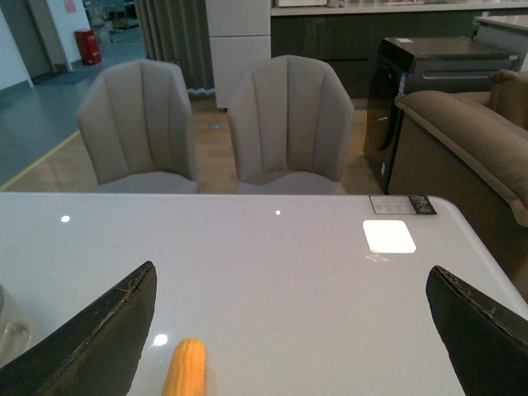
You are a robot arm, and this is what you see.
- Please estimate how far the corn lies ahead of the gripper tips along its pointing axis. Answer in inches.
= 5.7
- wrist camera: gripper needs up or down to point at the corn?
= down
- From the jaws, how far left or right is the corn? Answer in inches. Count right as positive.
= -3.8
